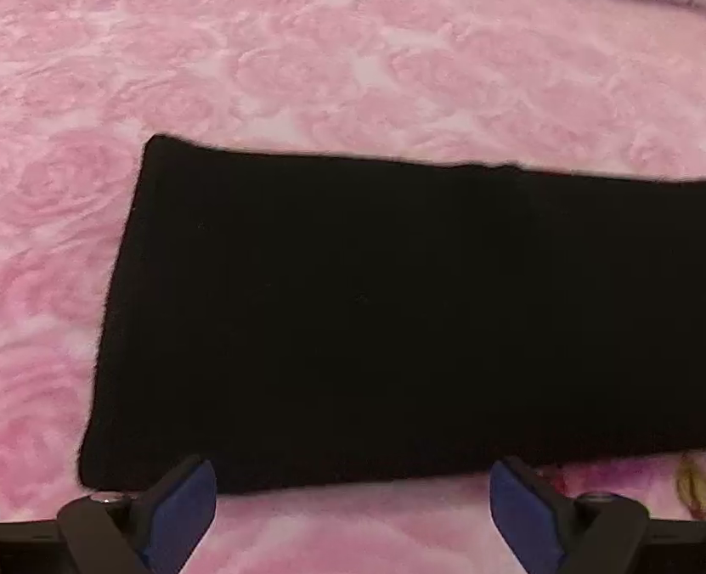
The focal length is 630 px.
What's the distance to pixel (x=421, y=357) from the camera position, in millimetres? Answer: 276
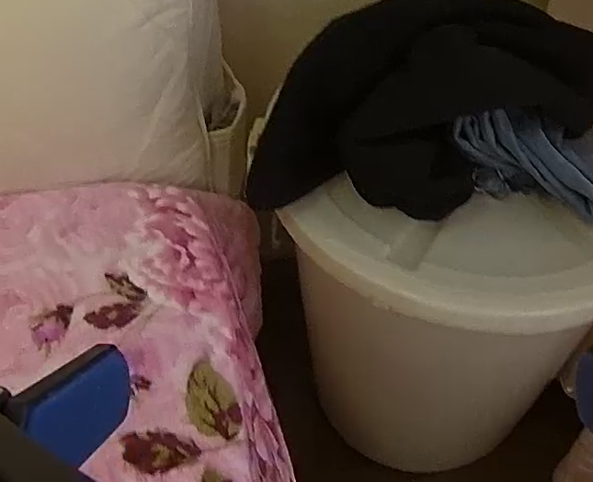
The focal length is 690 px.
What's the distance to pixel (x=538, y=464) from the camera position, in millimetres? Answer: 987
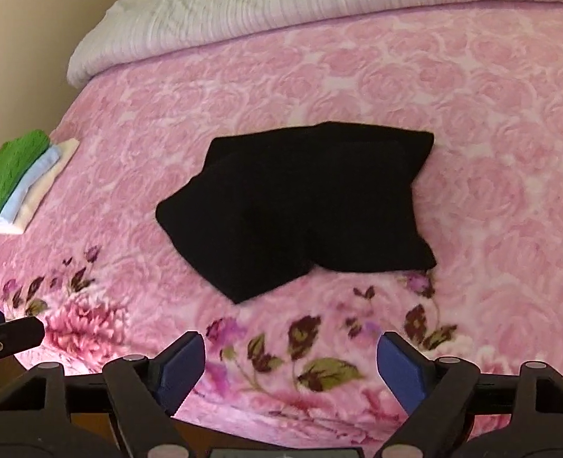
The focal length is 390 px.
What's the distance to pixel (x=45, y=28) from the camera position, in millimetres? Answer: 1752
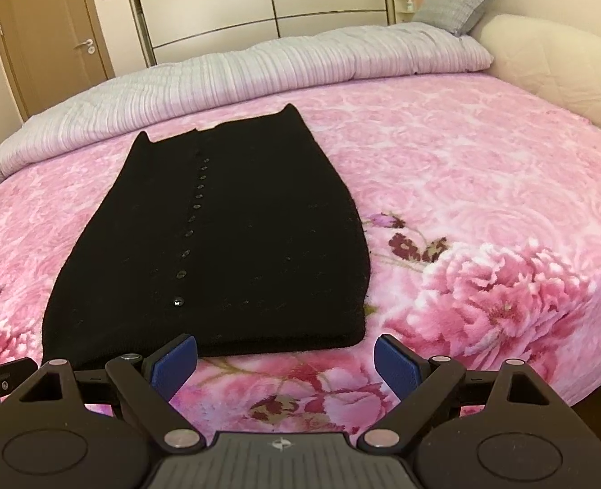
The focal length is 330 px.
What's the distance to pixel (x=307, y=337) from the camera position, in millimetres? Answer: 260
